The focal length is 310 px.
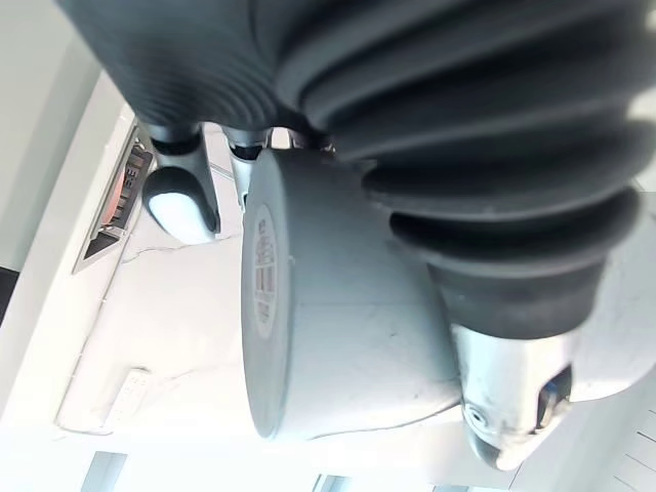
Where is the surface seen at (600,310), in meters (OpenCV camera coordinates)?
(0.071, 0.015, 0.083)

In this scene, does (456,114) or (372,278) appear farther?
(372,278)

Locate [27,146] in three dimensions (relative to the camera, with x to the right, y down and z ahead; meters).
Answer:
(-0.410, -0.145, 0.411)

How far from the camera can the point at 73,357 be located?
2.799 ft

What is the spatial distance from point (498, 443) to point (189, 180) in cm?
12.7

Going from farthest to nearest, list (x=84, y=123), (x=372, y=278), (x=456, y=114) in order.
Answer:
(x=84, y=123), (x=372, y=278), (x=456, y=114)

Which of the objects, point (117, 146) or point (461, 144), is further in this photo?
point (117, 146)

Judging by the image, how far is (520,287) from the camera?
6.0cm

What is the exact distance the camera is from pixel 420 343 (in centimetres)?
7.8

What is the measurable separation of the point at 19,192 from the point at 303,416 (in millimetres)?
550

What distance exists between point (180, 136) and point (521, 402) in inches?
4.80

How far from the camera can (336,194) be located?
3.13 inches

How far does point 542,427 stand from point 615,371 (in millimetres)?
32

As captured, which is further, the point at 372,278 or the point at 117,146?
the point at 117,146

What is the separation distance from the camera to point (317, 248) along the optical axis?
0.239ft

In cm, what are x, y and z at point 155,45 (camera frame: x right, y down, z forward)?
(-3.6, -4.2, 6.3)

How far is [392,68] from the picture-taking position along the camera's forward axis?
5.1cm

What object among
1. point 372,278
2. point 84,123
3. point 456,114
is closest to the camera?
point 456,114

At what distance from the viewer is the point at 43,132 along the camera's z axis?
0.410 m

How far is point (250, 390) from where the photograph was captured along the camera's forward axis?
105 mm

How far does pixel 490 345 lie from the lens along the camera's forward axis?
0.069m

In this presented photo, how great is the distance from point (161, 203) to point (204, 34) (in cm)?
6.9

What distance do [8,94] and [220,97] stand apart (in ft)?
1.766
